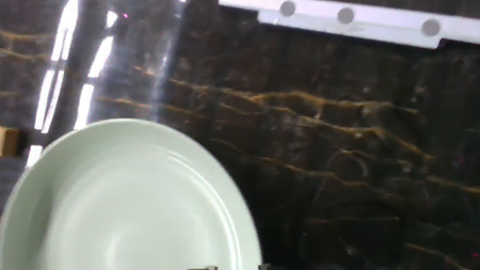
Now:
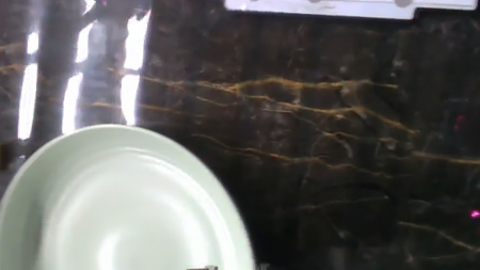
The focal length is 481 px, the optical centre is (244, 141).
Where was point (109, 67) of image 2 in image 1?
[136, 66]
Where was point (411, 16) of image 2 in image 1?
[436, 46]
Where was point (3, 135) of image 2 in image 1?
[23, 121]
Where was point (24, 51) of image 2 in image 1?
[54, 43]
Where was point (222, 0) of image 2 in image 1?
[255, 13]
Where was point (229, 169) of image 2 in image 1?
[244, 176]
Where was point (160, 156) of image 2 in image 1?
[178, 156]
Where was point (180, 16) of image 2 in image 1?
[213, 24]
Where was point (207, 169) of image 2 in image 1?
[225, 171]
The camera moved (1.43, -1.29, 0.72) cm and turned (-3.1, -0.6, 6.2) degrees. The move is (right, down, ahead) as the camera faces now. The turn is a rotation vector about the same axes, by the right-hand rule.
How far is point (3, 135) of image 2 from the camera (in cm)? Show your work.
Same point in image 1: (23, 121)
Lens distortion: small
Corrected for the turn = (23, 121) rotated by (3.1, 0.6, -6.2) degrees = (26, 119)
Parallax in x = 26 - 3 = 23 px
Pixels from centre = 26 - 244 = -218 px
Depth = (focal length · move right - pixels from centre · move ahead) / parallax = (481 · 1.43 - (-218) · 0.72) / 23 = (687.83 - (-156.96)) / 23 = 844.79 / 23 = 36.7 cm
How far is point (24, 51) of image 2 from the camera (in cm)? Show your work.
Same point in image 1: (54, 43)
Lens distortion: small
Corrected for the turn = (54, 43) rotated by (3.1, 0.6, -6.2) degrees = (47, 37)
Parallax in x = 47 - 24 = 23 px
Pixels from centre = 47 - 244 = -197 px
Depth = (focal length · move right - pixels from centre · move ahead) / parallax = (481 · 1.43 - (-197) · 0.72) / 23 = (687.83 - (-141.84)) / 23 = 829.67 / 23 = 36.1 cm
